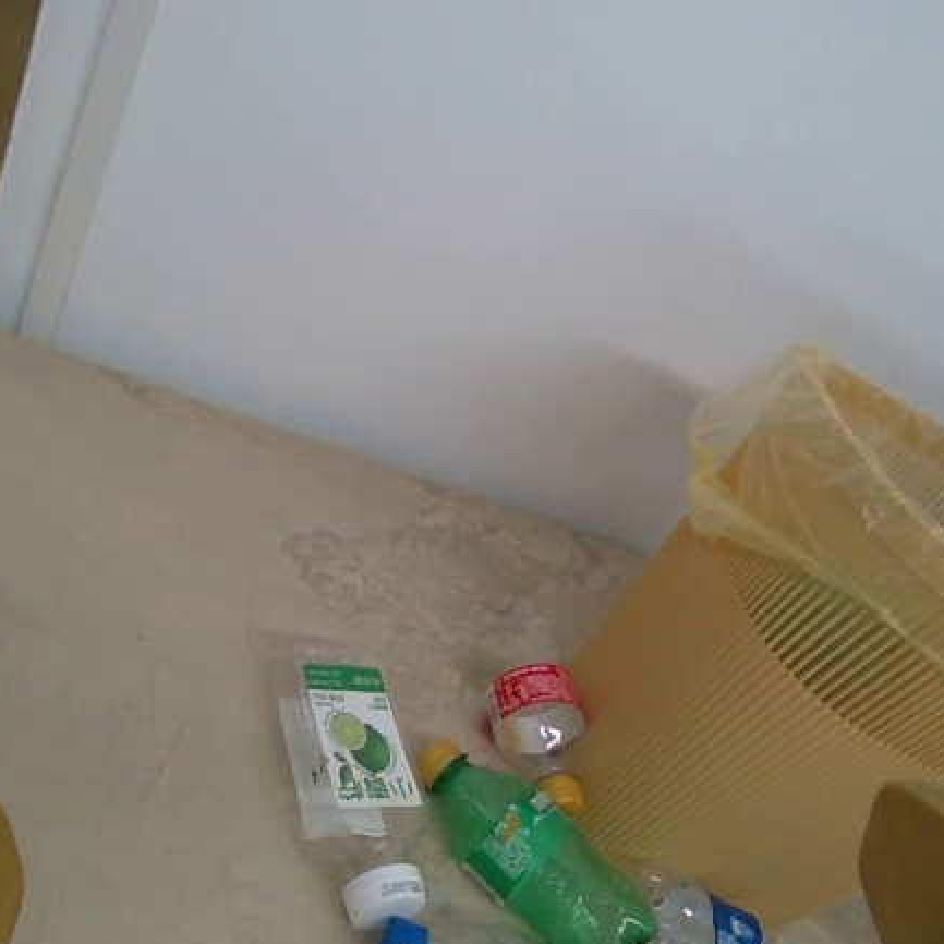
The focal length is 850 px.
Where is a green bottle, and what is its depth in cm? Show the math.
Pixel: (504, 829)
Endpoints: (492, 892), (566, 818)
Size in the image = √((566 - 492)² + (892 - 818)²) = 105 px
Actual size ≈ 5.8 cm
Depth = focal length × actual size / size in the image = 850 × 5.8 / 105 = 47.0 cm
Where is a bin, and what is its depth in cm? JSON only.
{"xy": [873, 611], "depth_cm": 39.4}
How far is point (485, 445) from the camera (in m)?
0.795
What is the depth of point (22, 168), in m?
0.589
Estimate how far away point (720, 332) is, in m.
0.750
